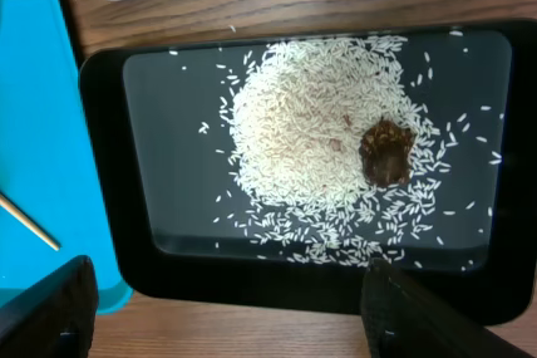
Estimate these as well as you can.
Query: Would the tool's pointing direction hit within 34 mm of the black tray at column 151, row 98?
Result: no
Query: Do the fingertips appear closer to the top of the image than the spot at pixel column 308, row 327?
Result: Yes.
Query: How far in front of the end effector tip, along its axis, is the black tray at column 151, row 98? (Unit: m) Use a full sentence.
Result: The axial distance from the jaws to the black tray at column 151, row 98 is 0.204 m.
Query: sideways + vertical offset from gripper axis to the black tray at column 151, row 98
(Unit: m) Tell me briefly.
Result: It's 0.056 m left and 0.030 m down.
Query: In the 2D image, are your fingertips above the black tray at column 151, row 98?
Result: No.
